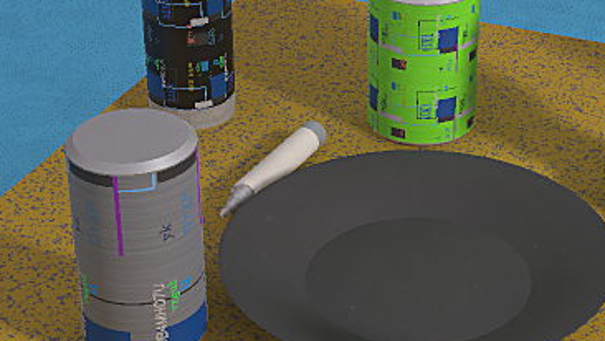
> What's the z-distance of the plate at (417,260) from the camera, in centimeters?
89.2 cm
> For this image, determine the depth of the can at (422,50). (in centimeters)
97.7 cm
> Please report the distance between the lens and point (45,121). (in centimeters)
240.0 cm
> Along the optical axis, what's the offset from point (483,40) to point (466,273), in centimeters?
-28.1 cm
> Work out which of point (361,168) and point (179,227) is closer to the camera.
point (179,227)
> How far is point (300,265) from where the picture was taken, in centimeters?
88.8 cm
